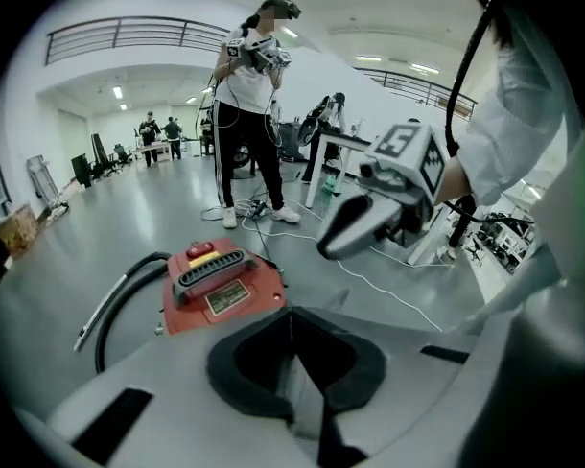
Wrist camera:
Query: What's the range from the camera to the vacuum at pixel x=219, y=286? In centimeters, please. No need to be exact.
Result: 20 centimetres
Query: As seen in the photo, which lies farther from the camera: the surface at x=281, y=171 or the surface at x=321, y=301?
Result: the surface at x=281, y=171
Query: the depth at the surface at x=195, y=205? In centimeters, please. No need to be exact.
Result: 127 centimetres
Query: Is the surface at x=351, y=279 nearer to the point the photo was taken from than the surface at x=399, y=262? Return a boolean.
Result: true
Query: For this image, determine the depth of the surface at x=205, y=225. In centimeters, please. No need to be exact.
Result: 105 centimetres
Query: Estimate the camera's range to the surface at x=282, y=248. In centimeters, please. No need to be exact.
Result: 99 centimetres
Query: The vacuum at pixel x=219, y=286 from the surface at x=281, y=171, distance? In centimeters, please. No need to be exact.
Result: 295 centimetres
